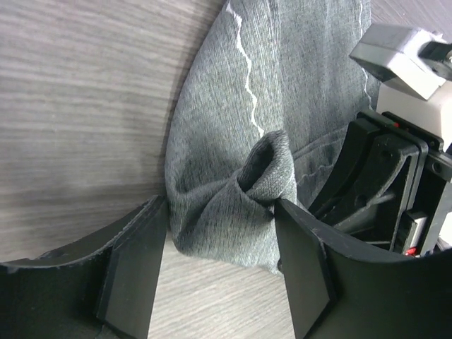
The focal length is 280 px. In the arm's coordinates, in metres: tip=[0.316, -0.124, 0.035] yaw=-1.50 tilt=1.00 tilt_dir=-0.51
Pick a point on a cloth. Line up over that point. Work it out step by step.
Cloth: at (273, 90)
Where the gripper would land: (220, 205)
Gap right in the picture ≈ 0.056 m
Gap up in the picture ≈ 0.069 m
Picture right, in the arm's axes = (cos(yaw), sin(yaw)) = (cos(-1.50), sin(-1.50)) = (0.071, -0.997)
Picture up, in the arm's axes = (-sin(yaw), cos(yaw)) = (0.997, 0.071)
Move = gap right × picture right + gap up × picture up = 0.056 × (0.071, -0.997) + 0.069 × (0.997, 0.071) = (0.073, -0.051) m
New position = tip + move = (0.316, -0.124) + (0.073, -0.051) = (0.389, -0.175) m
Distance to move = √(0.073² + (-0.051)²) = 0.089 m
Lined up before the move (within 0.02 m)? 0.089 ≥ 0.02, so no
